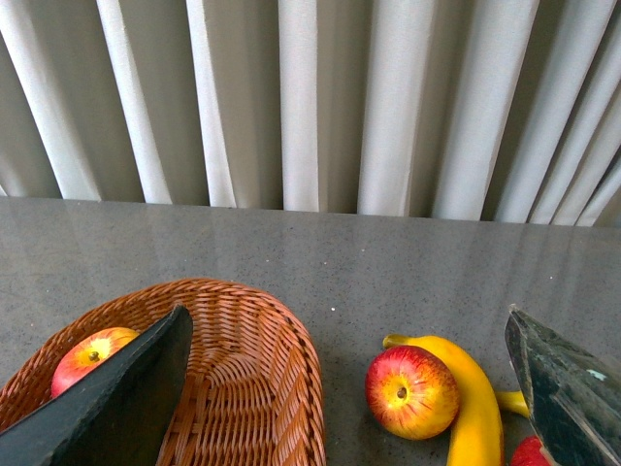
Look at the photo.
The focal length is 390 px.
Cutting the print down the middle and keeping only the right piece, would you still have most of the banana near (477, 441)?
yes
With the camera turning leftward, would whatever is at the centre of the current view leave the shot earlier or later than the red apple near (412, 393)?
later
